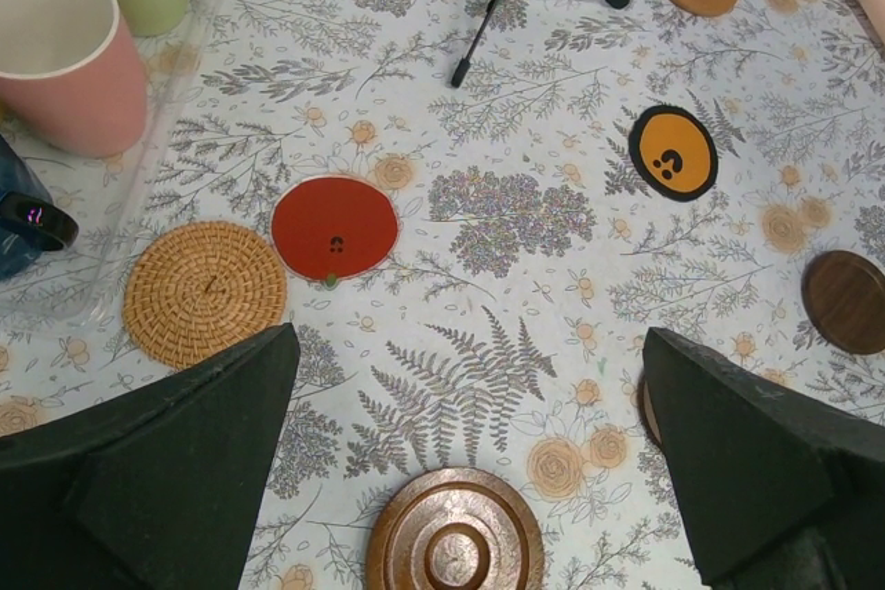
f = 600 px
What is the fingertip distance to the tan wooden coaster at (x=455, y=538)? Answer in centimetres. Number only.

26.2

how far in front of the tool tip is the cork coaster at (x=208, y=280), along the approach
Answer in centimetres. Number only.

15.7

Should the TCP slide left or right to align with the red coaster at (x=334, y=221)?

left

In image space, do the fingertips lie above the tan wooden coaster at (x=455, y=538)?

yes

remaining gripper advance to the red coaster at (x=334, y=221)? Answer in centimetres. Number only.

21.0

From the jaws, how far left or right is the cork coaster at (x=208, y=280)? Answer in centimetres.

left by 17.2

